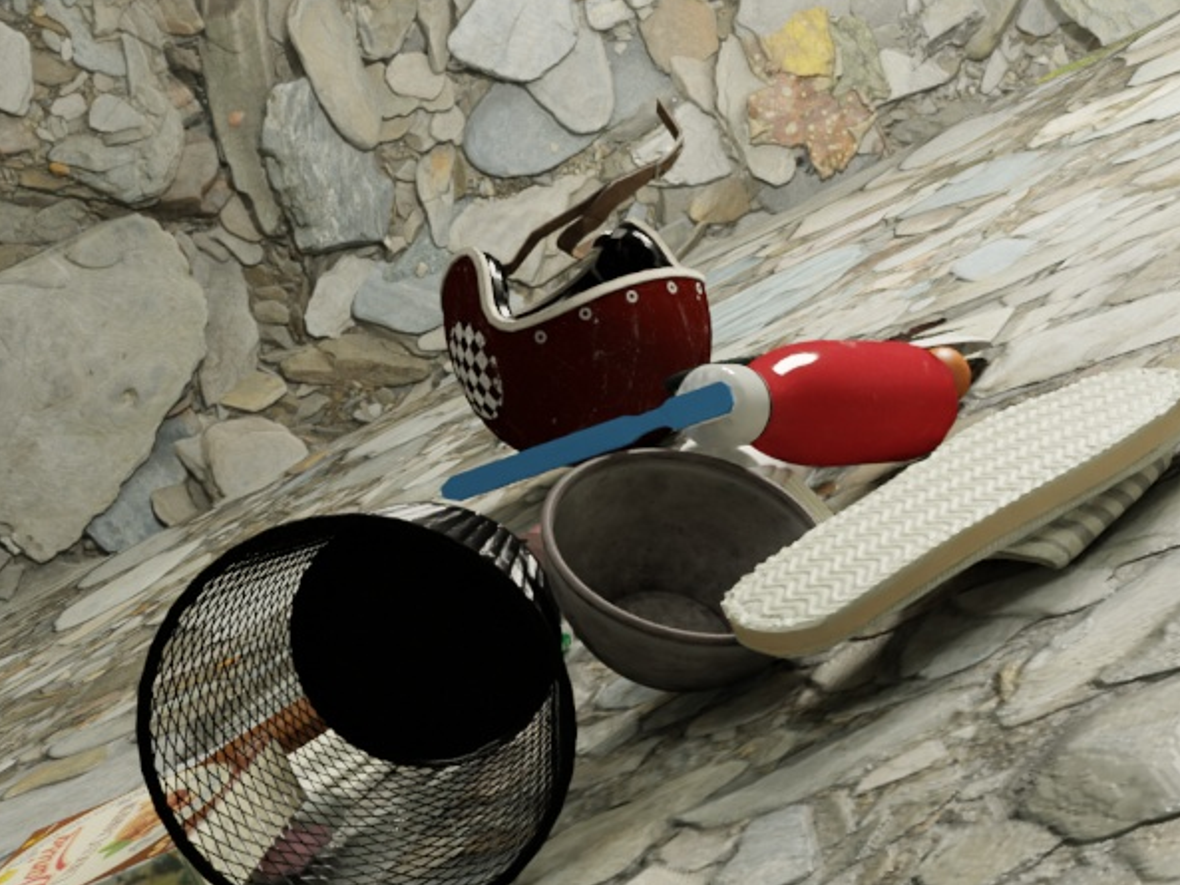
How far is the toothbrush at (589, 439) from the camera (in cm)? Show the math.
Edge pixels: (443, 496), (733, 394)
True span across the view ~ 15.8 cm
Apparent span = sqrt((733 - 443)**2 + (496 - 394)**2) = 307 px
Focal length ~ 1830 px
Distance from the camera = focal length * true span / apparent span = 1830 * 15.8 / 307 = 94.2 cm
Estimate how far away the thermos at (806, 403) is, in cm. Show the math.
Edge pixels: (674, 392), (967, 392)
True span across the view ~ 16.5 cm
Apparent span = 967 - 674 = 293 px
Distance from the camera = focal length * true span / apparent span = 1830 * 16.5 / 293 = 103.1 cm
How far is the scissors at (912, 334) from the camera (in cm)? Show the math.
Edge pixels: (727, 357), (978, 377)
True span across the view ~ 16.0 cm
Apparent span = sqrt((978 - 727)**2 + (377 - 357)**2) = 252 px
Distance from the camera = focal length * true span / apparent span = 1830 * 16.0 / 252 = 116.2 cm
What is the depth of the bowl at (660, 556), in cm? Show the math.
Edge pixels: (540, 521), (817, 521)
True span across the view ~ 13.6 cm
Apparent span = 817 - 540 = 277 px
Distance from the camera = focal length * true span / apparent span = 1830 * 13.6 / 277 = 89.8 cm
